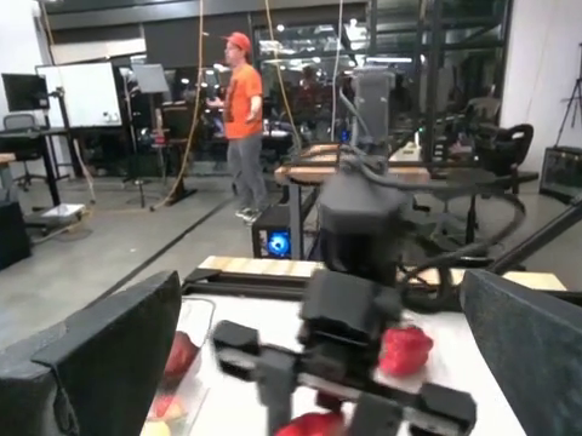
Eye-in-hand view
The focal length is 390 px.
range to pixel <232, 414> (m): 0.48
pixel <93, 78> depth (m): 4.20
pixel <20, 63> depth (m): 4.39
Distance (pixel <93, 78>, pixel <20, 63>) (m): 1.01
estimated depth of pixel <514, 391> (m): 0.09
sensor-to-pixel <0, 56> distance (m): 4.18
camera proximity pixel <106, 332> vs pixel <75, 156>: pixel <106, 332>
